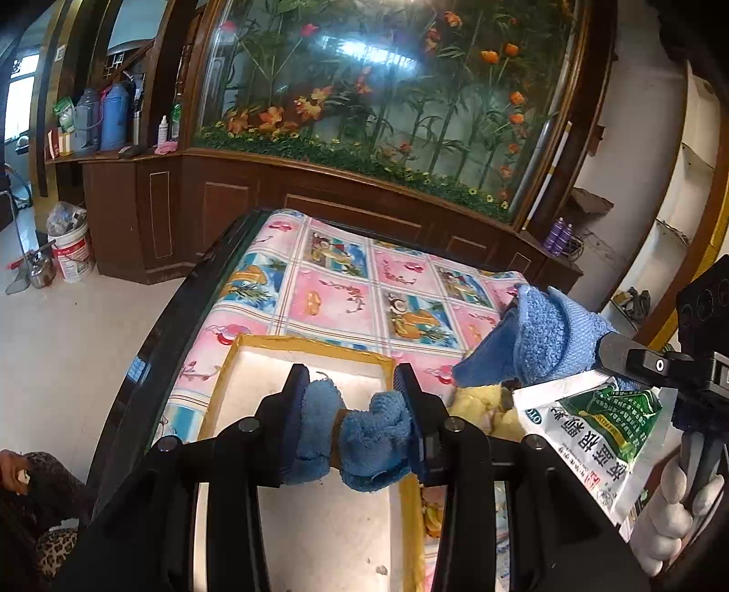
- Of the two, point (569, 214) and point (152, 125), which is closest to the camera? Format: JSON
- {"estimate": "point (152, 125)"}
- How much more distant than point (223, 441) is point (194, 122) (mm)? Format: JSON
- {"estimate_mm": 935}
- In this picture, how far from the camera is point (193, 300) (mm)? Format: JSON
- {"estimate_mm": 359}
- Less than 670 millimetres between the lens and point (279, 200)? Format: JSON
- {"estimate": false}
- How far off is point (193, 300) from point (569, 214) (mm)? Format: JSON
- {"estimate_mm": 1927}
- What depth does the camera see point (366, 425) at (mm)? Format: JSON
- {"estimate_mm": 86}
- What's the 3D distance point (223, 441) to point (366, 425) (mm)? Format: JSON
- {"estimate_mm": 45}
